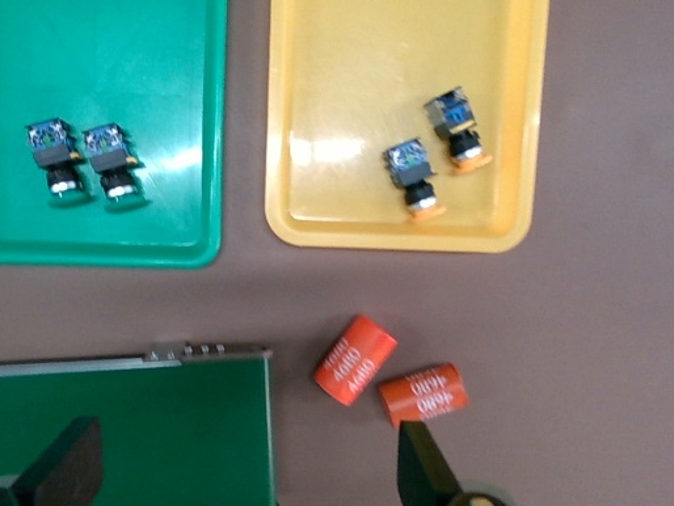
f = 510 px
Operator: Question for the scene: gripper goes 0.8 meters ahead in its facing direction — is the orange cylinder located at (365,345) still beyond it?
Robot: Nope
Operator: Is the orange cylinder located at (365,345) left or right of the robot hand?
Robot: right
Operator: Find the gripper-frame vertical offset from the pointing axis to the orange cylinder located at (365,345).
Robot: Down: 0.072 meters
